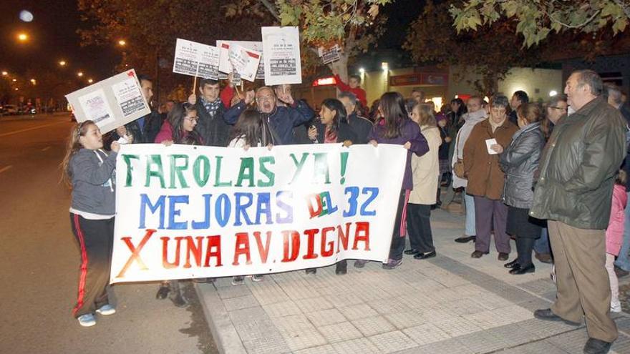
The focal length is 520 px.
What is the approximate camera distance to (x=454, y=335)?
4020mm

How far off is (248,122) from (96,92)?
136cm

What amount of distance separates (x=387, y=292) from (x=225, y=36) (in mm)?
15606

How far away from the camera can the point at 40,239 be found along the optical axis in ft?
24.0

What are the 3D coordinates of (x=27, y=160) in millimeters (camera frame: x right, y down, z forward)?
(-9178, -526, 16703)

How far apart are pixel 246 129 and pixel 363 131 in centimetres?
170

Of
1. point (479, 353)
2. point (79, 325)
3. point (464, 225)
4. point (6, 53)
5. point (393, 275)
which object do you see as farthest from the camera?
point (6, 53)

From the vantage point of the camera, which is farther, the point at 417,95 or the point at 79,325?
the point at 417,95

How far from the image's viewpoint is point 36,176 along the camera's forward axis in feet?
43.6

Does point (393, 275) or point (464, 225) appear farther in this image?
point (464, 225)

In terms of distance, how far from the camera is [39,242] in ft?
23.7

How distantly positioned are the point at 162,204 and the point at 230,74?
243 cm

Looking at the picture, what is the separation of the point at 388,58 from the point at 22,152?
18.9 m

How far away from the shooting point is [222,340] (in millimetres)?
3955

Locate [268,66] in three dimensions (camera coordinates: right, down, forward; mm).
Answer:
(-527, -1258, 5969)

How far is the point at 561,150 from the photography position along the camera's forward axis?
151 inches

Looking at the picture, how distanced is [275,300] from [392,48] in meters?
27.5

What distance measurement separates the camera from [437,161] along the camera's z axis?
6.06m

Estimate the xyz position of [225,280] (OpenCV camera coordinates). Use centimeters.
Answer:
(-92, 107, 538)

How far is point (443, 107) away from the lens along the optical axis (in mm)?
11906

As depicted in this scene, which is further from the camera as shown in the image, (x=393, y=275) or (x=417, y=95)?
(x=417, y=95)

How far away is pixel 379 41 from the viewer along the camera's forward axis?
31.9 meters

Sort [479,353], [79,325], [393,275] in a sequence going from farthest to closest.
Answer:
[393,275] > [79,325] > [479,353]
